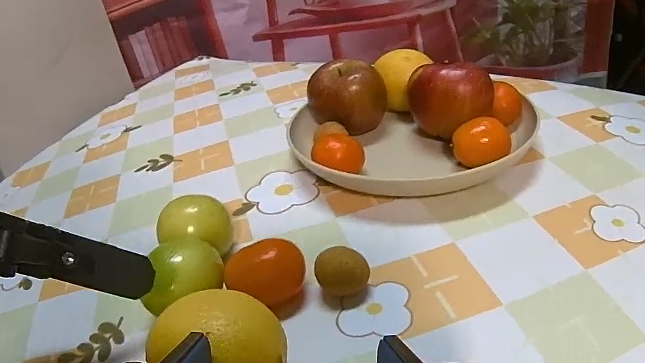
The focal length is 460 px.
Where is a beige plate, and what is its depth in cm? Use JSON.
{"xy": [403, 163], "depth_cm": 32.6}
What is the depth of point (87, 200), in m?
0.401
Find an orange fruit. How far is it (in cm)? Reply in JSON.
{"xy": [483, 140], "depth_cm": 28.4}
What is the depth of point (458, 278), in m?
0.234
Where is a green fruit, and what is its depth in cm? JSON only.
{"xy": [187, 216], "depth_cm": 26.5}
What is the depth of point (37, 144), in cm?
124.3
